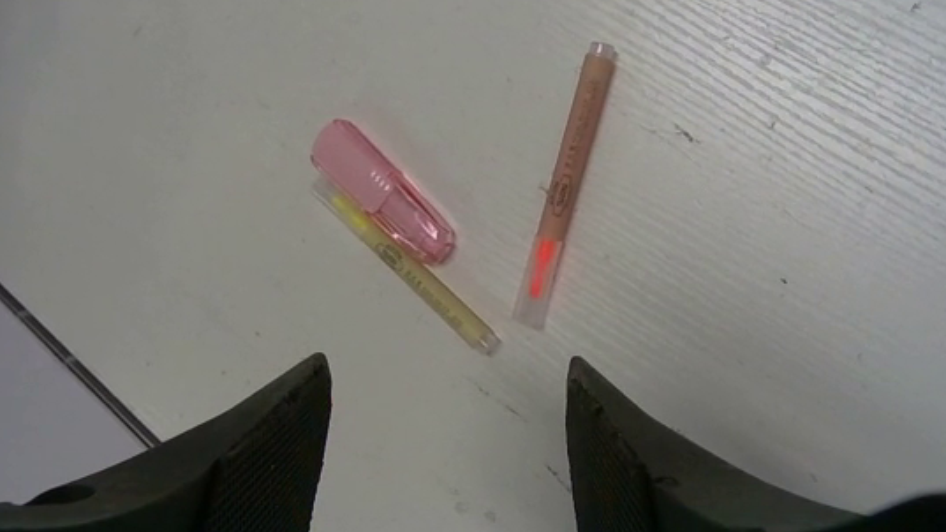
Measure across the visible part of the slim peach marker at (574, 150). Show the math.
Real span ~ 11.9 cm
Edges: (526, 324), (604, 45)
Span in the image = sqrt((604 - 526)**2 + (324 - 45)**2) = 290 px
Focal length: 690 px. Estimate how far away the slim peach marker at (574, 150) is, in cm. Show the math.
Distance from the camera = focal length * real span / span in the image = 690 * 11.9 / 290 = 28.3 cm
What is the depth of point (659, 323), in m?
0.278
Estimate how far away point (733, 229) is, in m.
0.263
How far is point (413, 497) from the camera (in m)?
0.337
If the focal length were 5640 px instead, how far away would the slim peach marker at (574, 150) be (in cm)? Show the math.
Distance from the camera = focal length * real span / span in the image = 5640 * 11.9 / 290 = 231.4 cm
